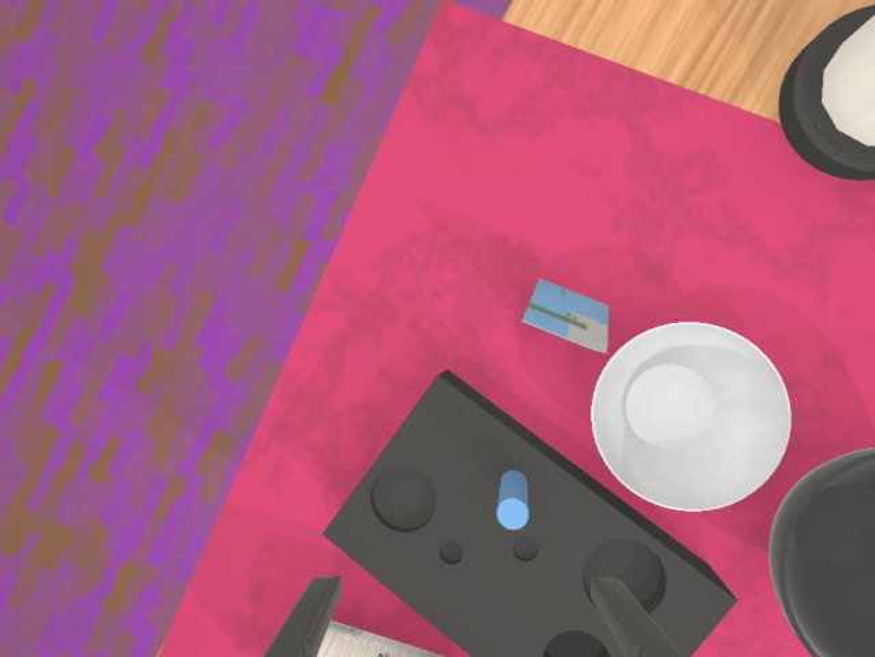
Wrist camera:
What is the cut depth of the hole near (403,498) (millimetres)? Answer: 6
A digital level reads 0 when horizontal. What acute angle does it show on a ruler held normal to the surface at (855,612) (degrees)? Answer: 39
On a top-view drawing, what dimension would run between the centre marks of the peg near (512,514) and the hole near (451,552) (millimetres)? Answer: 52
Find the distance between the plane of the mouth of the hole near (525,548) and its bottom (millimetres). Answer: 4
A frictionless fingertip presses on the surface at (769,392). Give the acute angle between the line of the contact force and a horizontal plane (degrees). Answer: 26
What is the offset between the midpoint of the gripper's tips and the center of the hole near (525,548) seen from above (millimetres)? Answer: 48
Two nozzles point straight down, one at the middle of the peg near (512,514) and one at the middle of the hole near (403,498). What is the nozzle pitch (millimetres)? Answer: 62
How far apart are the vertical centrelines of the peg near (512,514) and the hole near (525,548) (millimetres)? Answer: 36
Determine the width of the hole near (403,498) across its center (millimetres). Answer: 38
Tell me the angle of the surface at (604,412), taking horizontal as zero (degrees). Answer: 55
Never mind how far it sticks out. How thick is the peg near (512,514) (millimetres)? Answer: 14
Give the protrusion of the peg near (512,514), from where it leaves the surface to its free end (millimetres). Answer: 50
